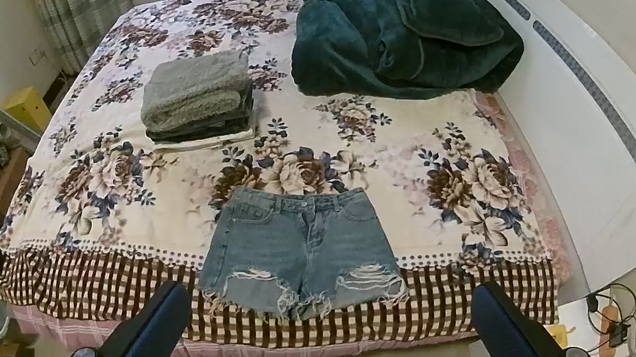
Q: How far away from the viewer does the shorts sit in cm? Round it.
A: 80 cm
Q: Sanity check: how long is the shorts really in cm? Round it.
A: 47 cm
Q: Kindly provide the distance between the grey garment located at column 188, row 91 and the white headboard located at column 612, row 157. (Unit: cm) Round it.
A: 123 cm
